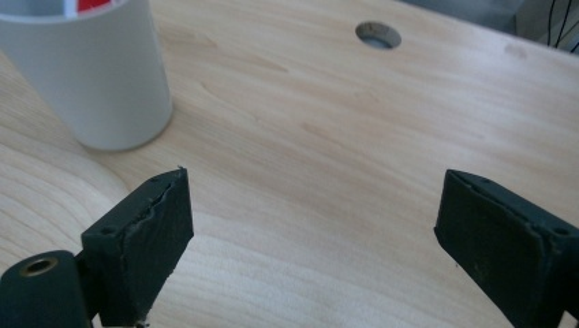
the depth at the spot at (425, 71), in mm?
=> 287 millimetres
Tell me the distance from the viewpoint to the spot at (455, 286). Answer in mm.
=> 175 millimetres
I'd like to know how much farther the mug at (96, 75) is than the spot at (475, 272) from where the camera is. Answer in mm.
=> 67 millimetres
